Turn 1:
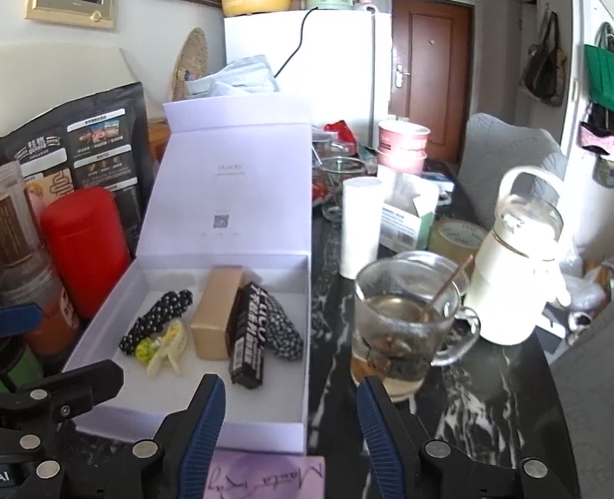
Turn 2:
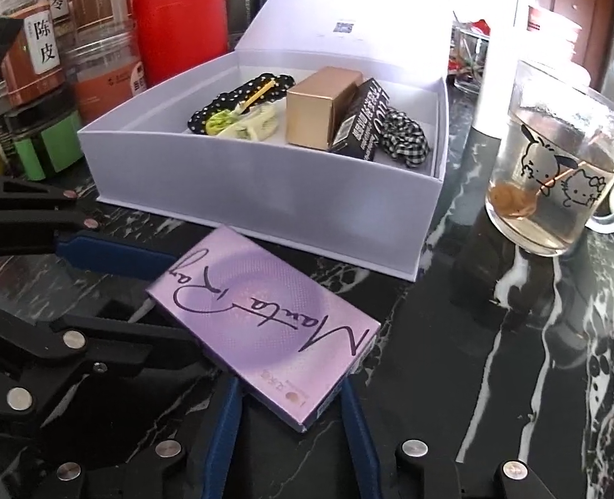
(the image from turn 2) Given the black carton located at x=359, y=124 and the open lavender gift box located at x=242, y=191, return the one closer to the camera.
That's the open lavender gift box.
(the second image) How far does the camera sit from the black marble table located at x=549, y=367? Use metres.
Close to 0.130 m.
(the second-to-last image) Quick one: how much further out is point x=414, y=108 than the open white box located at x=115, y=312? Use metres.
Around 3.154 m, I think.
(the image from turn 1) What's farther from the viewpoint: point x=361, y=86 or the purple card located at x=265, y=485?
Point x=361, y=86 is the more distant one.
